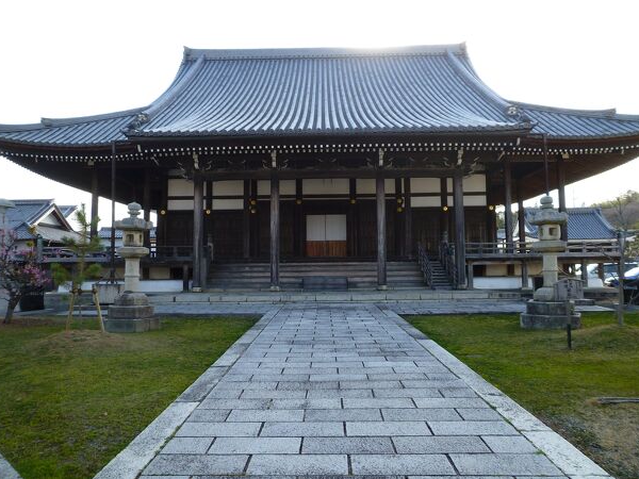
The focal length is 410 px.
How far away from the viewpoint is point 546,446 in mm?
2962

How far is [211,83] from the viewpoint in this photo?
20159 millimetres

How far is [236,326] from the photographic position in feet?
28.6

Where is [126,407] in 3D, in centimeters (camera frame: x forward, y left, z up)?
(387, 182, -158)

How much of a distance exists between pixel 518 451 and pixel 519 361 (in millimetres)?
2931

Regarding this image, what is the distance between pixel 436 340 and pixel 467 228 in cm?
1116

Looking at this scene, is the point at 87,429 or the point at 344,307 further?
the point at 344,307

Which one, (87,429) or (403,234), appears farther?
(403,234)

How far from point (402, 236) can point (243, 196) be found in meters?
6.87

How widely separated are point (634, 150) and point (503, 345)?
11.6 metres

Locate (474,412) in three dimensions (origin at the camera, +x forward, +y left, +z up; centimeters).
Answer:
(363, -136, -152)

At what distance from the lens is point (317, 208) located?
17.9m

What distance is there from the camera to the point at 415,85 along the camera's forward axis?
63.5ft

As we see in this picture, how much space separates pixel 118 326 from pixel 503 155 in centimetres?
1289

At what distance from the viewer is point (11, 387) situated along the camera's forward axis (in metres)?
4.52

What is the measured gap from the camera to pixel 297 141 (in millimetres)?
12770

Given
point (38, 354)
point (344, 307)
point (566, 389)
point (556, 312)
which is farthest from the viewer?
point (344, 307)

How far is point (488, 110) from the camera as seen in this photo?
1613 centimetres

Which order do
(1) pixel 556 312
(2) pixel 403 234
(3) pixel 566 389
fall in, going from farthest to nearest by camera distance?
(2) pixel 403 234
(1) pixel 556 312
(3) pixel 566 389

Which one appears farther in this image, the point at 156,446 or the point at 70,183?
the point at 70,183

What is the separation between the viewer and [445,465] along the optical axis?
2.67 metres

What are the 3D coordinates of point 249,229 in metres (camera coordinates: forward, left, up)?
(17.33, 2.94, 0.43)

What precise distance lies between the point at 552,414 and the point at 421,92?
676 inches
